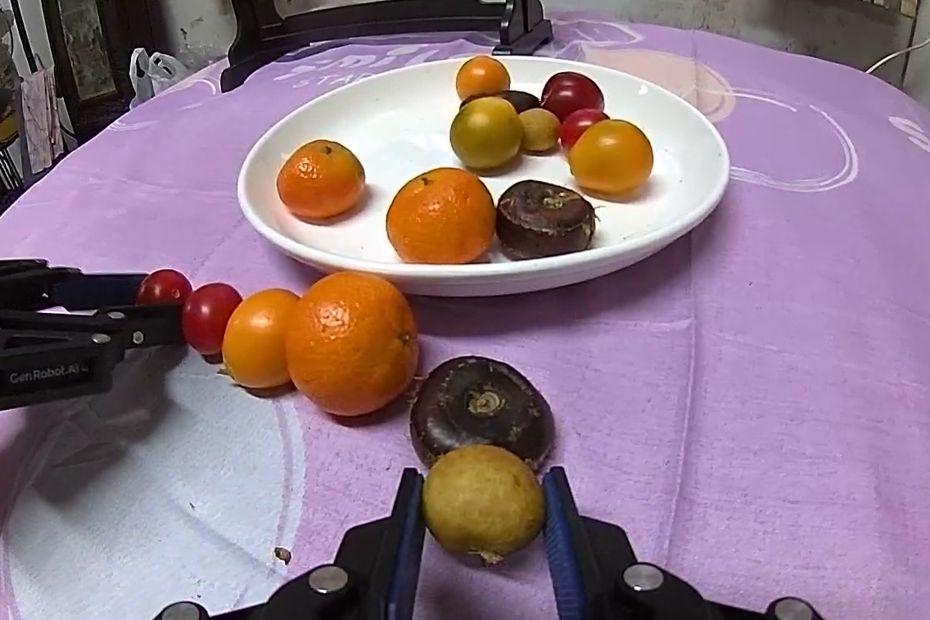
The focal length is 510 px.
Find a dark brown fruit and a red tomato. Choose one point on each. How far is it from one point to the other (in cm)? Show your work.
Dark brown fruit: pixel (541, 219), depth ≈ 19.2 cm
Red tomato: pixel (205, 319), depth ≈ 17.9 cm
Difference in the image plane ≈ 13.9 cm
Depth difference = 19.2 - 17.9 = 1.3 cm
Total distance = sqrt(difference in the image plane^2 + depth difference^2) = sqrt(13.9^2 + 1.3^2) = 14.0 cm
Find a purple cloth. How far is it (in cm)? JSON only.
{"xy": [837, 400], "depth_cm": 15.0}
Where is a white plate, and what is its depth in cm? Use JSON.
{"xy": [391, 119], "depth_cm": 31.2}
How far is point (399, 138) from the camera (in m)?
0.30
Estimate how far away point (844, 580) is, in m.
0.11
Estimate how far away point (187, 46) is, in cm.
120.8
